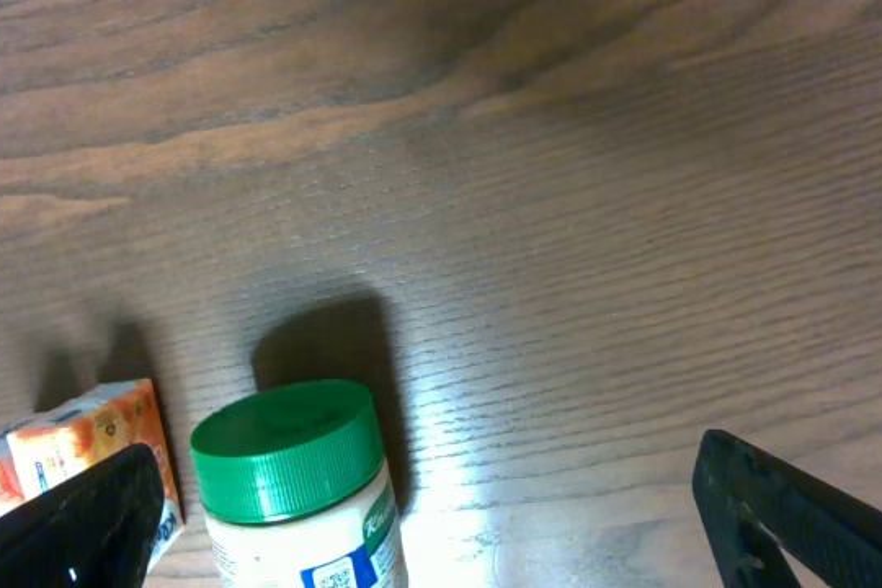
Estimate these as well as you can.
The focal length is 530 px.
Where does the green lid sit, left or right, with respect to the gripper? left
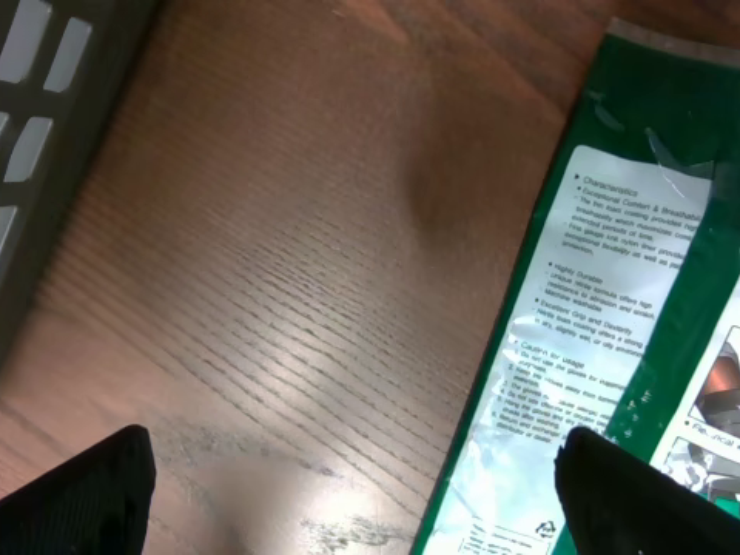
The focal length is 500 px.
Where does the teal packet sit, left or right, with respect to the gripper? right
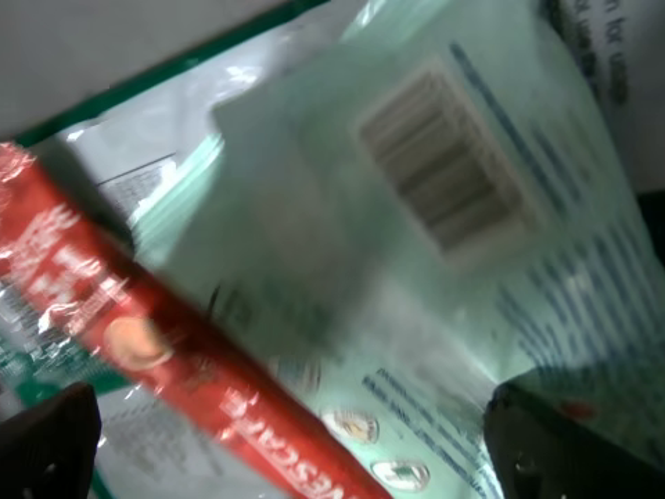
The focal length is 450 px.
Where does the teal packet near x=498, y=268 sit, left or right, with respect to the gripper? right
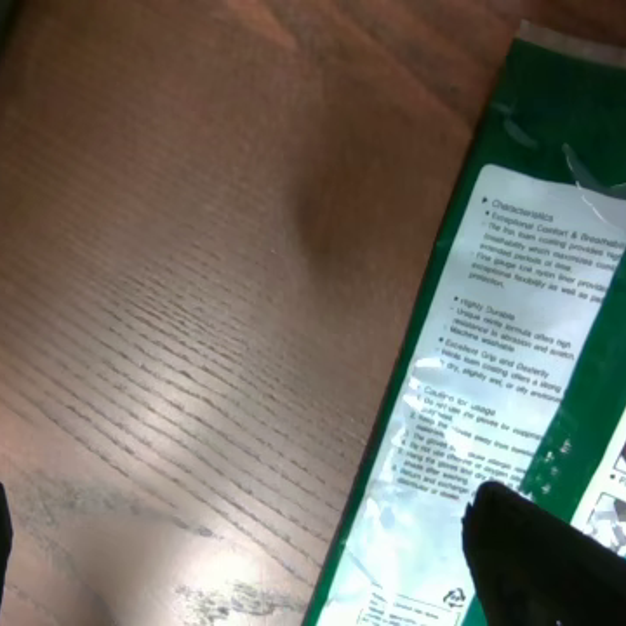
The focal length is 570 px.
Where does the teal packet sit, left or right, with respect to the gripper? right
